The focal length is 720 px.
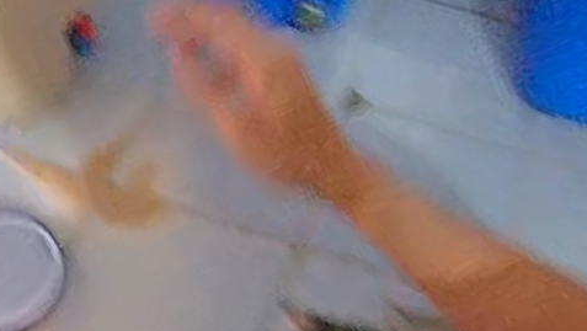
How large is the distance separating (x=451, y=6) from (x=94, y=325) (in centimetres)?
55.4

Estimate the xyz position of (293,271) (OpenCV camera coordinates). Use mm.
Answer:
(0, 99, 673)

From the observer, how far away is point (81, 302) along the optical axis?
24.27 inches

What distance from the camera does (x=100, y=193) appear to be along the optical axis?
26.81 inches

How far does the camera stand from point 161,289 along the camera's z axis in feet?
2.113

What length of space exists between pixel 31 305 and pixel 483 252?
1.246 feet

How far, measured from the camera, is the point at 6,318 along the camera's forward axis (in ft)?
1.945

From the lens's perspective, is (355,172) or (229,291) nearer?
(355,172)

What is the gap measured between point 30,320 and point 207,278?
0.534 feet

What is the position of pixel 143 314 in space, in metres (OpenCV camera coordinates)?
(-0.134, 0.134, 0.629)

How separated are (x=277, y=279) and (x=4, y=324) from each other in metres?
0.247

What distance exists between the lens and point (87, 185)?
26.96 inches

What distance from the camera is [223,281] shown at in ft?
2.165

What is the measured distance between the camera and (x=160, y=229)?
26.27 inches

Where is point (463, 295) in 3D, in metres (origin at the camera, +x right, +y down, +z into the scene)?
(0.104, 0.081, 0.458)

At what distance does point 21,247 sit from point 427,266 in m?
0.363

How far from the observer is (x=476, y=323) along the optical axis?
458 millimetres

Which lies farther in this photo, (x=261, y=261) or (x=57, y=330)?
(x=261, y=261)

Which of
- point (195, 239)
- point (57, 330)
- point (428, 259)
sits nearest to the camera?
point (428, 259)

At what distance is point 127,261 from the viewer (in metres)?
0.645

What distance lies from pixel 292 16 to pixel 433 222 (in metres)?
0.450

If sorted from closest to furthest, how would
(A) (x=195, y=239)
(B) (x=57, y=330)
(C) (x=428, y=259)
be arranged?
1. (C) (x=428, y=259)
2. (B) (x=57, y=330)
3. (A) (x=195, y=239)

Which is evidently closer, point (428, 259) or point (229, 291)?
point (428, 259)
